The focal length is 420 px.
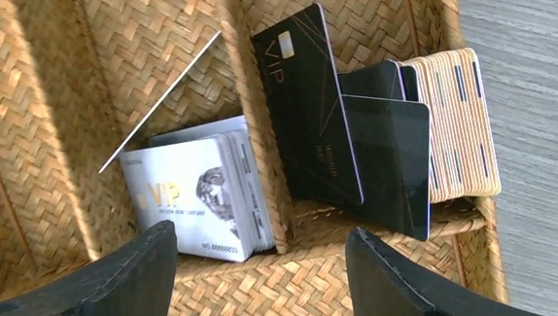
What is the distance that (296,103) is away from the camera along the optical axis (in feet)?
0.66

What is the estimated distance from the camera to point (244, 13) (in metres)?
0.21

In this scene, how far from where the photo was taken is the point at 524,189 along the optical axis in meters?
0.22

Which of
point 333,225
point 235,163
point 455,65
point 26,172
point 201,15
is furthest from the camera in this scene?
point 26,172

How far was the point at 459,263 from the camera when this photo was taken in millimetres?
225

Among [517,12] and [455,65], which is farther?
[517,12]

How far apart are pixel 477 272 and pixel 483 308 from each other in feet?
0.45

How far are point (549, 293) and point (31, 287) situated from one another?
288 millimetres

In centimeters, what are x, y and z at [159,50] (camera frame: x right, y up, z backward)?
(-6.4, 5.8, -22.9)

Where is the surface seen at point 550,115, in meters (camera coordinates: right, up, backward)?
(0.138, 0.021, -0.217)

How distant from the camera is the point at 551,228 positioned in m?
0.22

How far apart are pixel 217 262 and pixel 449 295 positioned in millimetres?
122

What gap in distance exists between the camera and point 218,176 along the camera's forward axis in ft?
0.57

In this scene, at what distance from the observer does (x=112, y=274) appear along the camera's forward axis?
9.4 cm

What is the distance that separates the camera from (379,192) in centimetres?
17.1

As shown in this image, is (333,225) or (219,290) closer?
(333,225)

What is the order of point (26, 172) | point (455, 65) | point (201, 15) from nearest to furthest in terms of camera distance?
point (455, 65), point (201, 15), point (26, 172)

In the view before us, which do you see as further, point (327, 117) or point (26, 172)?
point (26, 172)

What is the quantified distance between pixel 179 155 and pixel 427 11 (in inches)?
5.08

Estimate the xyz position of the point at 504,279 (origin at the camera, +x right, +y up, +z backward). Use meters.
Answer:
(0.091, -0.049, -0.168)

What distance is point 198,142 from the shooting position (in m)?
0.18

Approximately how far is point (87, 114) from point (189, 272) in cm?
9.5

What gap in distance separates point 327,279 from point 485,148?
12.1 centimetres
